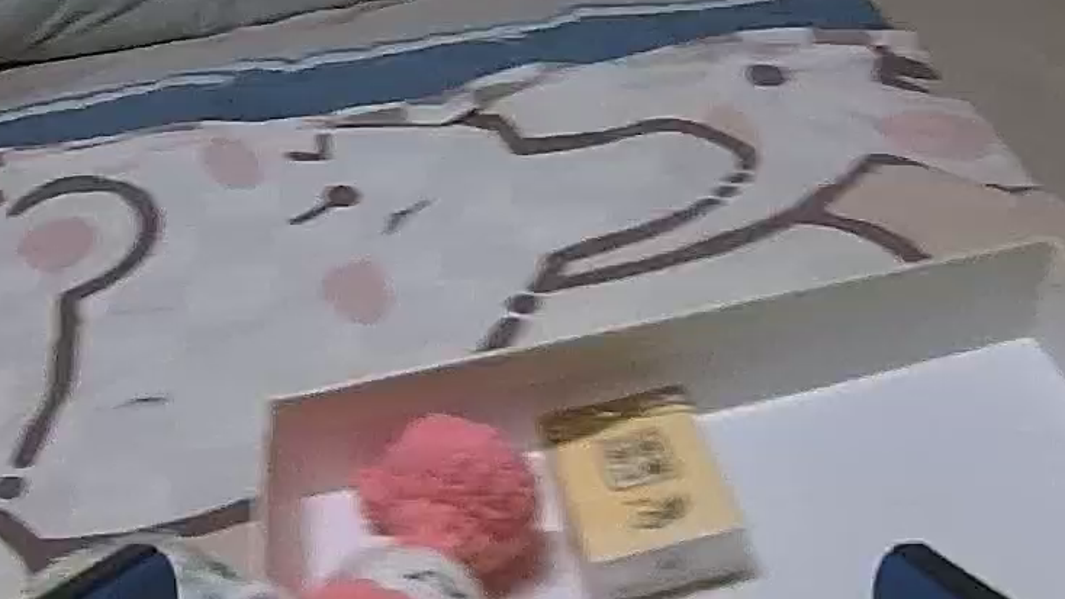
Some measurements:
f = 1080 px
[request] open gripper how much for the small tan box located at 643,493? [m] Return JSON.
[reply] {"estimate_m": 0.053}
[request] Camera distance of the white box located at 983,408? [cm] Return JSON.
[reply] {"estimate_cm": 39.6}
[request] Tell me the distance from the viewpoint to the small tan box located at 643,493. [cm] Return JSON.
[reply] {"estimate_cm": 34.7}
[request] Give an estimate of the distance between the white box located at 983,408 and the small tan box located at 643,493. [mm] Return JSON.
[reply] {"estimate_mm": 149}
